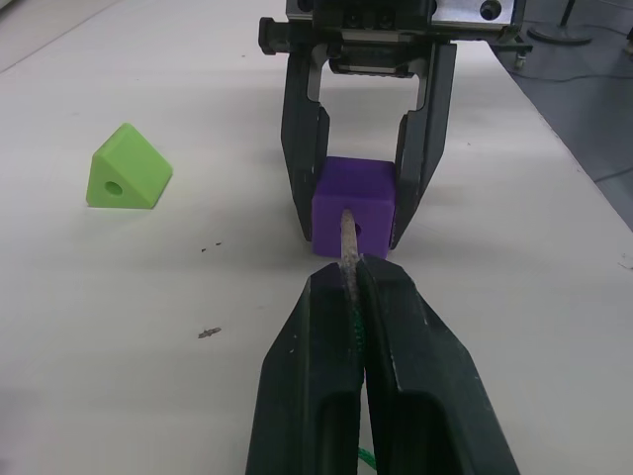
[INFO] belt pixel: no belt in view
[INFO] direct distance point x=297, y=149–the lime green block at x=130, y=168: 8.0 cm
